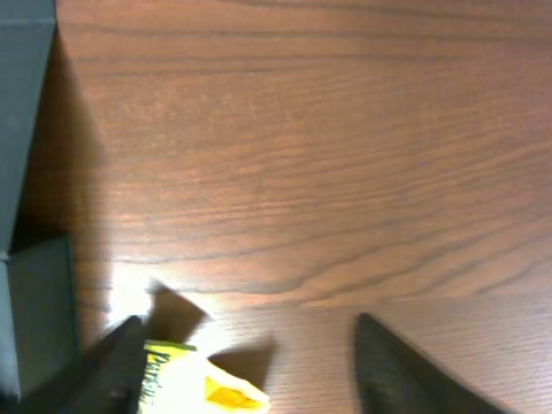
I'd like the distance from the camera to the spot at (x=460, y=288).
Estimated at 32.2 cm.
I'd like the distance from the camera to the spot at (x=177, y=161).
Estimated at 29.1 cm.
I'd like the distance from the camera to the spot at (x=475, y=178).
Estimated at 31.1 cm.
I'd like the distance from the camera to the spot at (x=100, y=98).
Estimated at 28.0 cm.
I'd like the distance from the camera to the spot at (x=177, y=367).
Estimated at 31.2 cm.
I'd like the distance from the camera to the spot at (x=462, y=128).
Estimated at 30.5 cm.
